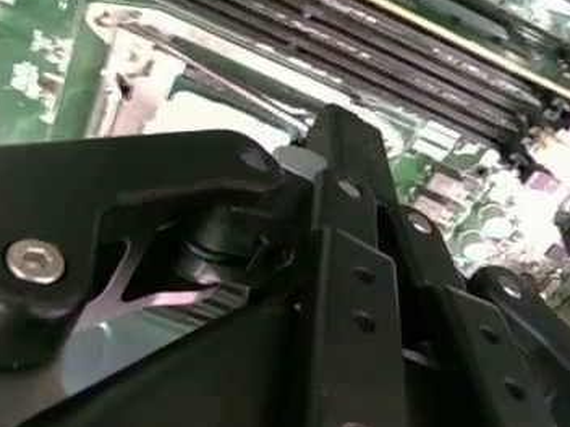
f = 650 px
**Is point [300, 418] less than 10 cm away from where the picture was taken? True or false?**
True

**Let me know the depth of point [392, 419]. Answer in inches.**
Approximately 2.7 in

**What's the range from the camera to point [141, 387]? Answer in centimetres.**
Approximately 6.8 cm

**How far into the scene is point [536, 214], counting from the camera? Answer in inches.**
Approximately 8.4 in

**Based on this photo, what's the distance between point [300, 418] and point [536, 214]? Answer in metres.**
Approximately 0.169 m

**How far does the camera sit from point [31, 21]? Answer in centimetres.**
Approximately 19.1 cm

